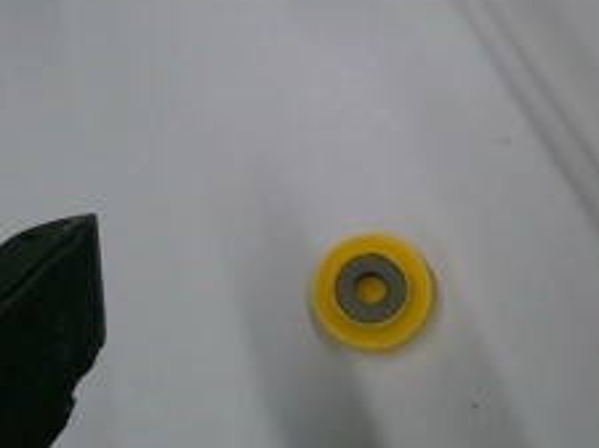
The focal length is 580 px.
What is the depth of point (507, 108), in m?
0.168
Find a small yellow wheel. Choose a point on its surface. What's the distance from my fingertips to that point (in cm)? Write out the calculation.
Where the fingertips would meet: at (353, 228), depth: about 11.2 cm
Small yellow wheel: at (374, 292), depth: about 15.0 cm
Ahead = object depth - fingertip depth = 15.0 - 11.2 = 3.8 cm
Right of the fingertips: about 0.8 cm
Down from the fingertips: about 1.9 cm
Total distance = sqrt(ahead^2 + right^2 + down^2) = sqrt(3.8^2 + 0.8^2 + 1.9^2) = 4.3 cm
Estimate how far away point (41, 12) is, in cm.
21.6
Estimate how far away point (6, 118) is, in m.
0.197
